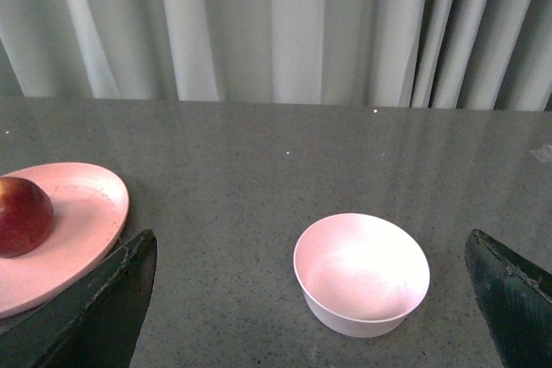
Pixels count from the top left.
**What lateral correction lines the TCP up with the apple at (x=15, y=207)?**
left: 277 mm

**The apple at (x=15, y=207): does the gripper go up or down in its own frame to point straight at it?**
down

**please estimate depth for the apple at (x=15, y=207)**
375 mm

